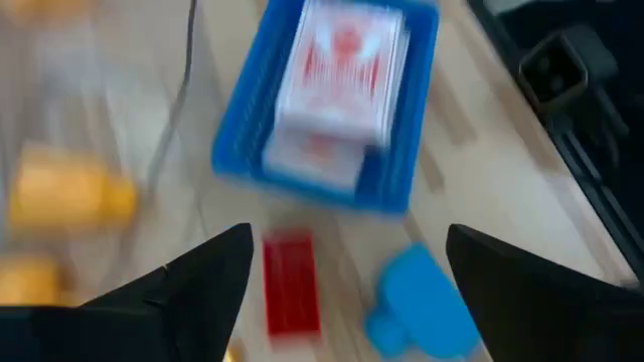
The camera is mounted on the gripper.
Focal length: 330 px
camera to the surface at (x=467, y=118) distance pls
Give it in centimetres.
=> 26.1
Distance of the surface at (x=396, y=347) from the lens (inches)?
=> 7.3
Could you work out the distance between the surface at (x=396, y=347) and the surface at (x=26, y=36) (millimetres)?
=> 365
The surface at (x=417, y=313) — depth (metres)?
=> 0.187
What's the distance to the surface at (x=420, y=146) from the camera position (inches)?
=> 9.9
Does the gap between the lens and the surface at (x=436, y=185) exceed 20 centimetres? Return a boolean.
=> True
